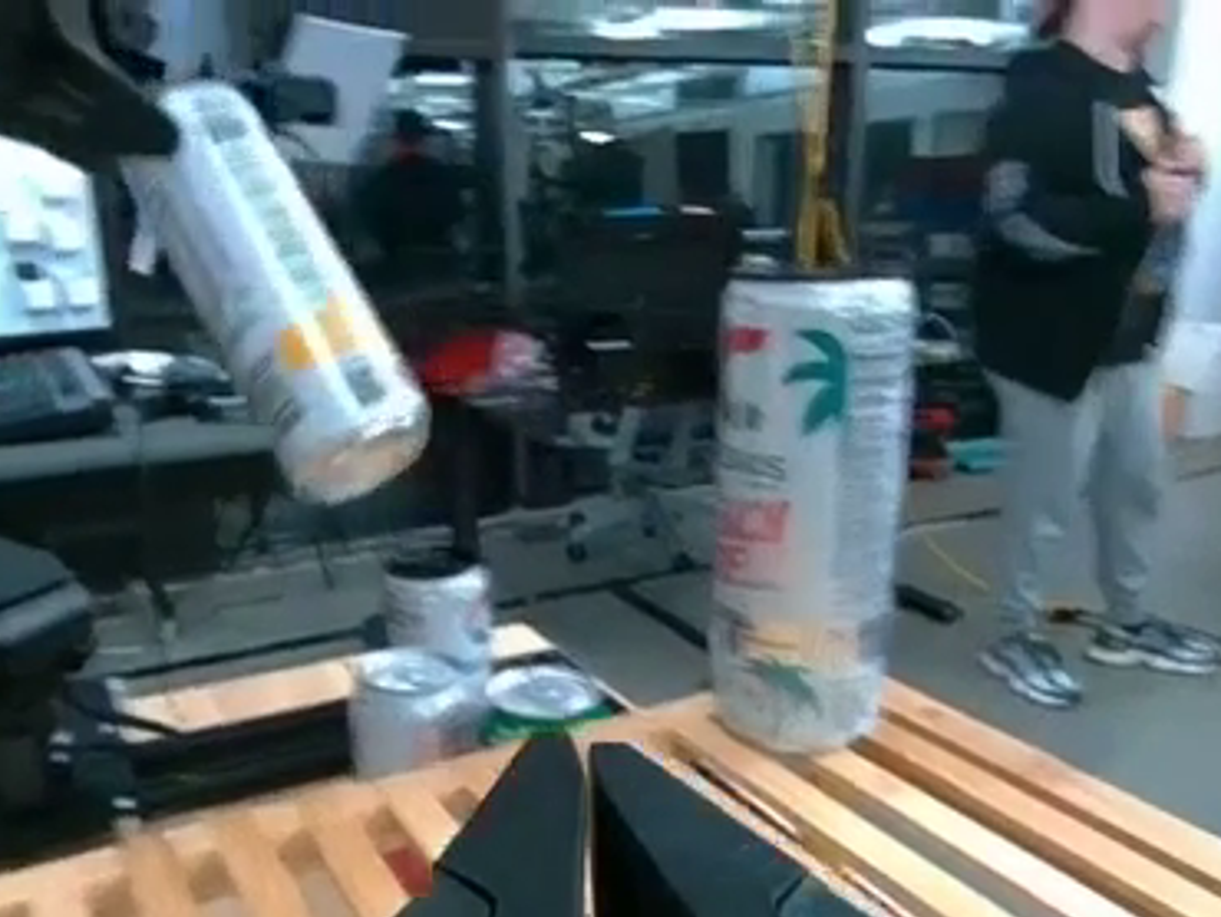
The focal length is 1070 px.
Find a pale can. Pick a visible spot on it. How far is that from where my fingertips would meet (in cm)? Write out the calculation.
Where the fingertips would meet: at (608, 774), depth ~ 10.9 cm
Pale can: at (282, 295), depth ~ 39.3 cm
Forward = object depth - fingertip depth = 39.3 - 10.9 = 28.4 cm
Right of the fingertips ~ -9.3 cm
Down from the fingertips ~ -12.8 cm
Total distance = sqrt(forward**2 + right**2 + down**2) = sqrt(28.4**2 + (-9.3)**2 + (-12.8)**2) = 32.5 cm
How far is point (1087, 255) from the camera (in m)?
2.186
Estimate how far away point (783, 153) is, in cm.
376.3
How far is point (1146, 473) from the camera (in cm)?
255.6
